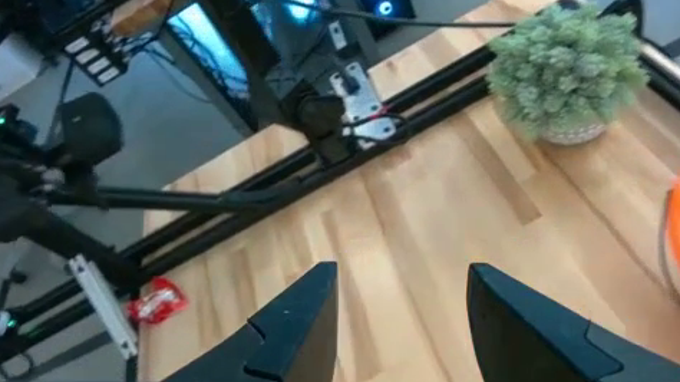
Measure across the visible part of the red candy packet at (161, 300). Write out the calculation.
Physical size ≈ 6.8 cm
Edge pixels: (140, 322), (175, 287)
Size in the image = √((175 - 140)² + (322 - 287)²) = 49 px
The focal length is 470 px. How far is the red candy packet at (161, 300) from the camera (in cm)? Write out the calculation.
Depth = focal length · physical size / size in the image = 470 · 6.8 / 49 = 65.2 cm
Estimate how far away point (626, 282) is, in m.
0.432
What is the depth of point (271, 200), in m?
0.655
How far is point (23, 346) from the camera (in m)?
0.720
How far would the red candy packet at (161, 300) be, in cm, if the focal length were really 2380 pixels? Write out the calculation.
Depth = focal length · physical size / size in the image = 2380 · 6.8 / 49 = 330.3 cm
